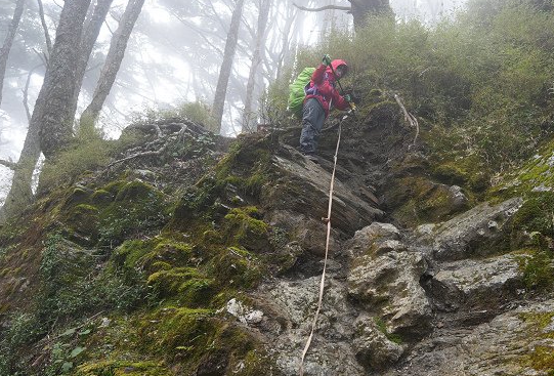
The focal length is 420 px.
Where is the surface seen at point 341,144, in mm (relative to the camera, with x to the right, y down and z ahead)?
(1052, -675, 6799)

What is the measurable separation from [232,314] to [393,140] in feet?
12.8

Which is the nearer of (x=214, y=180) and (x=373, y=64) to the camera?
(x=214, y=180)

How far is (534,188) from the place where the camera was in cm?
413

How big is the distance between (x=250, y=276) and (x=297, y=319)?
692mm

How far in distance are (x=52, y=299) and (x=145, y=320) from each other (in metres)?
1.46

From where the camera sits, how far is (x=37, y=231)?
20.7 feet

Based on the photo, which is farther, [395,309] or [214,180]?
[214,180]

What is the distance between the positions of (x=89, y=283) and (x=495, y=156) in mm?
5152

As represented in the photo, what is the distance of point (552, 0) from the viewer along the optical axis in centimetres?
865

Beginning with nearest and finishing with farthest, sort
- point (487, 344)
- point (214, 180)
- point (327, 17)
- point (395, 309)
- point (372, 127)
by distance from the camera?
point (487, 344)
point (395, 309)
point (214, 180)
point (372, 127)
point (327, 17)

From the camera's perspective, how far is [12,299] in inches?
211

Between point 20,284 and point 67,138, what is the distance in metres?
3.72

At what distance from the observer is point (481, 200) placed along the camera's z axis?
15.4 ft

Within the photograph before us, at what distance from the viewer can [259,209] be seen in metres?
5.34

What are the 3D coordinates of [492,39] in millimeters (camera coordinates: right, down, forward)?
(3947, -2704, 7663)

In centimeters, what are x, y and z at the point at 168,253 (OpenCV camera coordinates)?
(-121, 75, 490)

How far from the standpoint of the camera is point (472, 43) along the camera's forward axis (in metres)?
7.31

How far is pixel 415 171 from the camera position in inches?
223

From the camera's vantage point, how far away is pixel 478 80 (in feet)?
22.2

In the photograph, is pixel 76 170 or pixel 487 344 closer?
pixel 487 344

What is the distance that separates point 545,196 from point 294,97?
4.32 meters

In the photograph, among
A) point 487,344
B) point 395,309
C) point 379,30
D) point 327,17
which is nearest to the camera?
point 487,344
